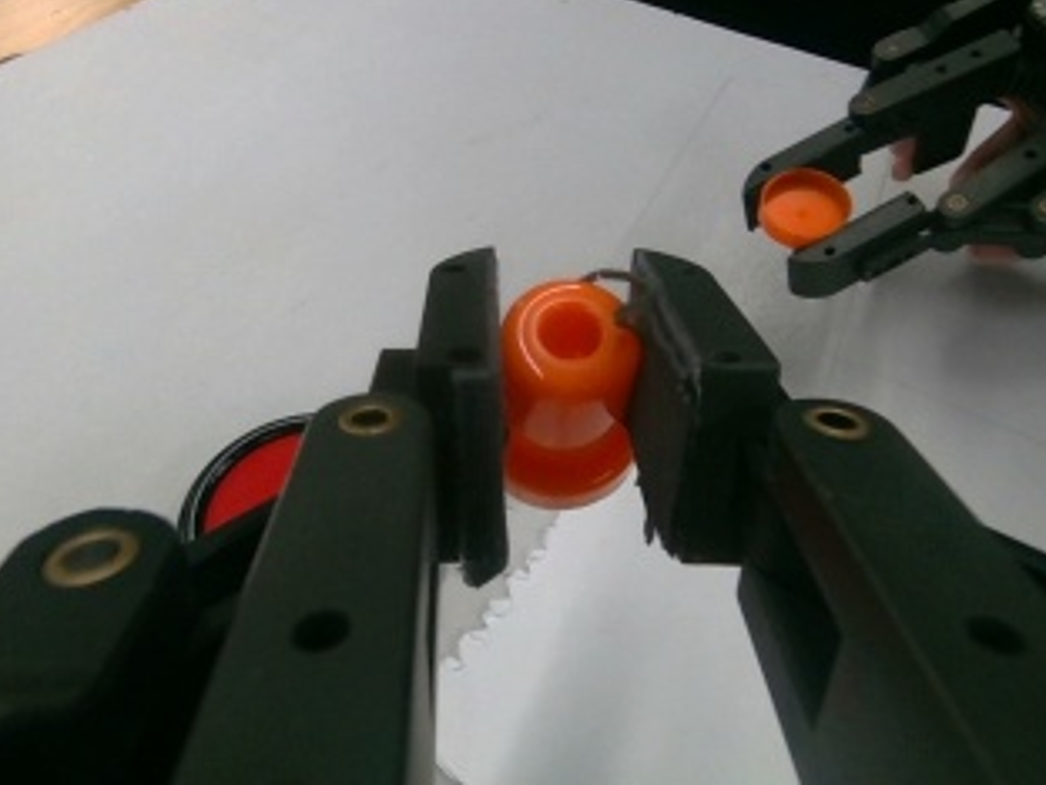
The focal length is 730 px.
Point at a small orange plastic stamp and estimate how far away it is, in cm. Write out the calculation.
Pixel: (568, 350)
Endpoints: (569, 283), (569, 508)
Span in the image = 508 - 283 = 225 px
True span ≈ 3.2 cm
Depth = focal length * true span / span in the image = 730 * 3.2 / 225 = 10.4 cm
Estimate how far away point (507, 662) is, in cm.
18.5
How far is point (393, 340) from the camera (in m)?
0.25
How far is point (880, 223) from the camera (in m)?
0.21
